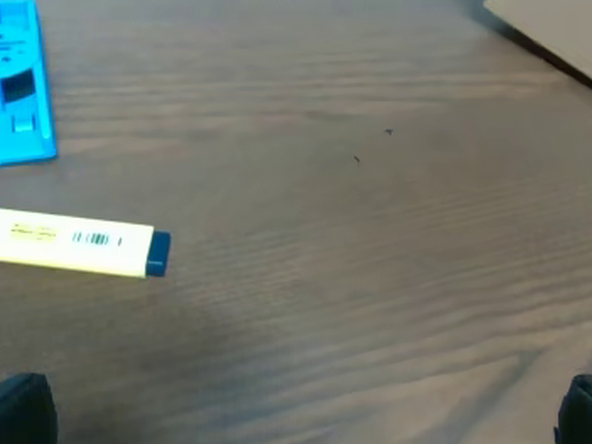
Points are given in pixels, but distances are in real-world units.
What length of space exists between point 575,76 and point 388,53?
160 millimetres

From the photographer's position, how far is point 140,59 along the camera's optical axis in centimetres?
36.7

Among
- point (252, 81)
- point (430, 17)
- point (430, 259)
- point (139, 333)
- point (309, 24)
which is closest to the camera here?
point (139, 333)

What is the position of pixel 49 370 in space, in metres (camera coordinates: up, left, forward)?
(-0.059, 0.099, 0.221)

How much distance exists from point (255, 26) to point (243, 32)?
0.015m

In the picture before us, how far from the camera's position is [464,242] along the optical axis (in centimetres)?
30.1

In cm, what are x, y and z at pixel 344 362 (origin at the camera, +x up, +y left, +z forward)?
(-6.2, -2.2, 24.3)

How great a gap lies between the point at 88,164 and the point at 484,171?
0.776 ft

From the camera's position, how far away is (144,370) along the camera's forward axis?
0.746ft

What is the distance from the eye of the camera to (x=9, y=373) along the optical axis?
0.714ft

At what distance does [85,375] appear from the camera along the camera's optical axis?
22.2 cm

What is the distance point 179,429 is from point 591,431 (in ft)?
0.538

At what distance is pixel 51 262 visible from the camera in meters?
0.243

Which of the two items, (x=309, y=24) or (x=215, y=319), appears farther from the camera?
(x=309, y=24)

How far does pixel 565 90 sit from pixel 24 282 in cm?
40.1

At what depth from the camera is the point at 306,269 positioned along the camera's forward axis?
27.3 cm

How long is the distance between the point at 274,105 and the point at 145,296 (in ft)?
0.528

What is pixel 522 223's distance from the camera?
1.044 ft

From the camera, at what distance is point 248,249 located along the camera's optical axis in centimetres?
27.6

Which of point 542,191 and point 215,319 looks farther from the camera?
point 542,191

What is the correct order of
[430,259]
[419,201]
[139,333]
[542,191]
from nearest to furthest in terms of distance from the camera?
1. [139,333]
2. [430,259]
3. [419,201]
4. [542,191]

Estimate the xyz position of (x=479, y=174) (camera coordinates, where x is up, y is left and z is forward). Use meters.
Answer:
(0.030, -0.115, 0.341)

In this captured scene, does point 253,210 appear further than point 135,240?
Yes
